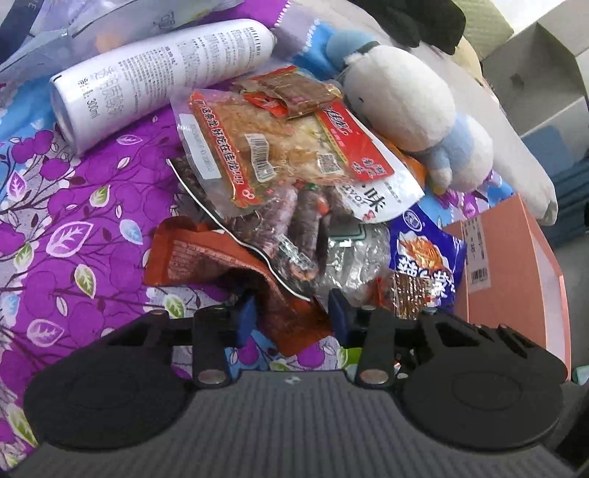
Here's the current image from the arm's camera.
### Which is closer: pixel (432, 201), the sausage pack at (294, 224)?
The sausage pack at (294, 224).

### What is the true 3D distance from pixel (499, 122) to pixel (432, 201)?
599 mm.

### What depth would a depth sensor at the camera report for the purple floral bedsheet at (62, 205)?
120 mm.

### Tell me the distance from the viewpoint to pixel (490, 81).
1442 mm.

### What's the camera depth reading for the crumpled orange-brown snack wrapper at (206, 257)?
132 mm.

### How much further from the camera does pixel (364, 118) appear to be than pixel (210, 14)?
108 mm.

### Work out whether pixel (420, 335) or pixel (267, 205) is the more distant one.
Pixel (267, 205).

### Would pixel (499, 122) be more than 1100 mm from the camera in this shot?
Nope.

